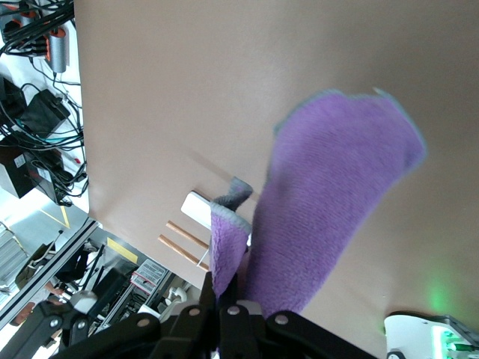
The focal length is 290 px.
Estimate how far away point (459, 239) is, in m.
0.502
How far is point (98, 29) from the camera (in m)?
0.524
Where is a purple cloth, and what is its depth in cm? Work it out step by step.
Location: (337, 194)
Edges: (270, 161), (356, 229)
Size in the image = sqrt((356 - 270)^2 + (229 - 161)^2) = 110 px
Real size ≈ 6.6 cm
Depth = focal length * real size / size in the image = 290 * 6.6 / 110 = 17.4 cm
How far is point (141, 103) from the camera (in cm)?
60.7
